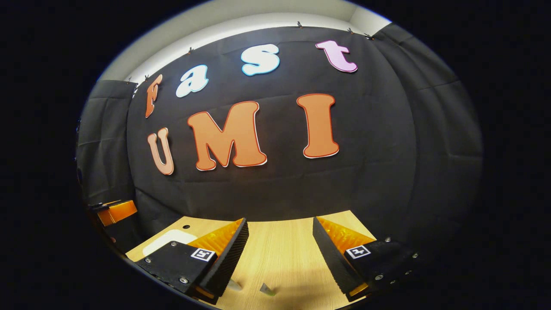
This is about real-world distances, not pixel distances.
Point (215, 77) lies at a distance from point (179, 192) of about 781 mm.
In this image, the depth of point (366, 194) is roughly 606 mm.
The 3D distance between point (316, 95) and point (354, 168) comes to 411 mm.
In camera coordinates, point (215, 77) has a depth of 512 mm.
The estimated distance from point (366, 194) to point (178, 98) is 1177 mm.
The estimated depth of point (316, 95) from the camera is 513 mm.
